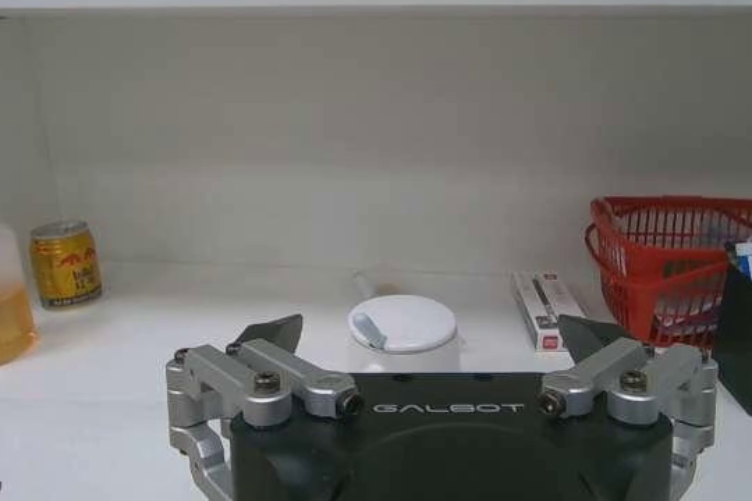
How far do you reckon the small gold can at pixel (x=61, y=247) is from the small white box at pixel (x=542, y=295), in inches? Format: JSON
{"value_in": 21.5}
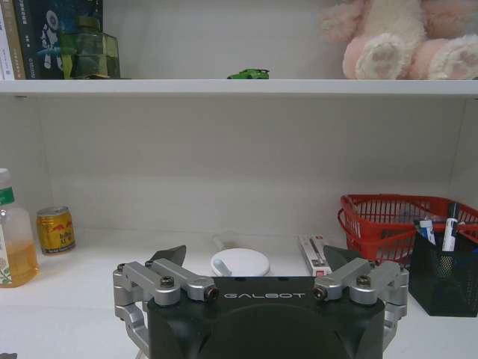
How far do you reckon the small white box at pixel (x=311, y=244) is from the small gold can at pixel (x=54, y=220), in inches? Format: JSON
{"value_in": 21.3}
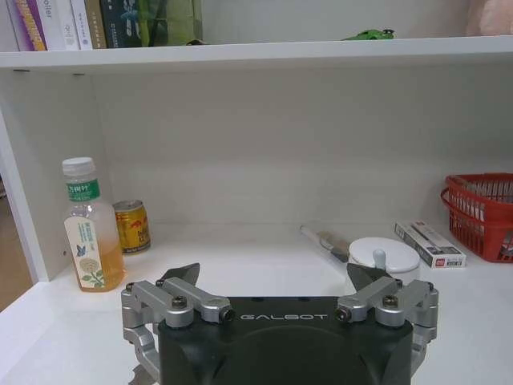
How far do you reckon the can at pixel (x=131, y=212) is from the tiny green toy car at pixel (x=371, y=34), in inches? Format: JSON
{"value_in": 19.3}
